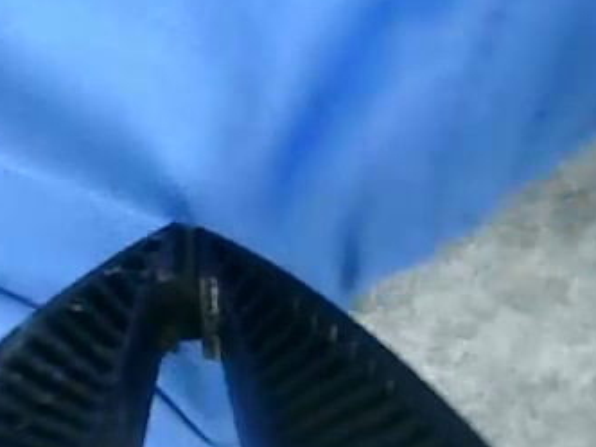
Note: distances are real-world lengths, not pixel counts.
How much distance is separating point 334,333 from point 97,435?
0.104 ft

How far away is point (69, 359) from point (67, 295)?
1.3 cm

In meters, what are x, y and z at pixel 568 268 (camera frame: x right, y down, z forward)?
(0.040, 0.006, 0.126)

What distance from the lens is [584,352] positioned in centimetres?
13.6

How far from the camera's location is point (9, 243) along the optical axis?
0.436 feet

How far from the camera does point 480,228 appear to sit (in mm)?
122

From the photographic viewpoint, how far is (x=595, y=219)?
0.120 m

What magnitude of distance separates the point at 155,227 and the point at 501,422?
6.9 centimetres

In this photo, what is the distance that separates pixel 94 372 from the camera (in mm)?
99

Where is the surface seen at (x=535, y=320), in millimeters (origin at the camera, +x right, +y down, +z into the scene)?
(37, 15, 132)

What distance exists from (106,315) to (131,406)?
1.3cm

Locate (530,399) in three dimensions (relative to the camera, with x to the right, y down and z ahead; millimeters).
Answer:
(39, 29, 143)

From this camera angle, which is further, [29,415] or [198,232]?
[198,232]

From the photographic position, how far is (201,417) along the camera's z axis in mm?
150

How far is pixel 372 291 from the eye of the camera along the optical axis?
0.434 ft

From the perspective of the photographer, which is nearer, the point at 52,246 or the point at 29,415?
the point at 29,415

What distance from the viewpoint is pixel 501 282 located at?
129 mm

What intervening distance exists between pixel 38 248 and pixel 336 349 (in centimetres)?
5.7

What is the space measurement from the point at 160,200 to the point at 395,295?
0.040 meters

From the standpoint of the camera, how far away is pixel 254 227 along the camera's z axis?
0.128 metres
